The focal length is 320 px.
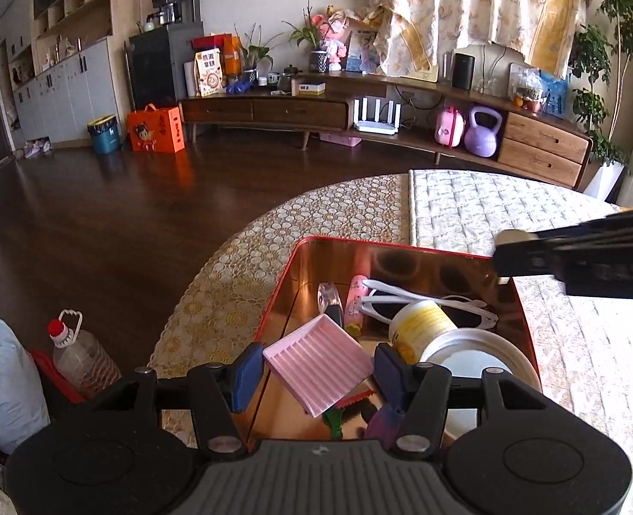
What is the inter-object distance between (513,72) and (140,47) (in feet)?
7.816

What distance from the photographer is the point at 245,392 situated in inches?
4.38

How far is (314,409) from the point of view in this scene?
0.134 meters

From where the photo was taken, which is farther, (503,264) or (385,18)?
(385,18)

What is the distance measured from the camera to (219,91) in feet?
6.155

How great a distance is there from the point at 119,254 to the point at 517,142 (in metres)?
1.950

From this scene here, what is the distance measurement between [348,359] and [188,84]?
7.364 ft

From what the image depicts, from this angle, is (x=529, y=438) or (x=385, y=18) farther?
(x=385, y=18)

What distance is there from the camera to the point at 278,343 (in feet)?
0.514

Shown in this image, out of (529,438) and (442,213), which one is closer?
(529,438)

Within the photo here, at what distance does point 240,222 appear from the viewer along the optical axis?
1.314m

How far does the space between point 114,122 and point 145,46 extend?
727 millimetres

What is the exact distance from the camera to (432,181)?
0.484 meters

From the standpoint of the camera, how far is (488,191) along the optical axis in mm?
470

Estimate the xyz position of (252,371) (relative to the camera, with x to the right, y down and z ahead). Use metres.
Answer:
(-0.026, 0.046, 0.124)

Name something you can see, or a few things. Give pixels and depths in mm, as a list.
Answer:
- red metal box (279, 283): 228 mm
- pink ridged plastic tray (318, 365): 149 mm

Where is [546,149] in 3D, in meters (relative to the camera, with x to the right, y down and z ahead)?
(1.184, -0.576, 1.282)

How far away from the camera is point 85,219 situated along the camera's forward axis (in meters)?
1.401
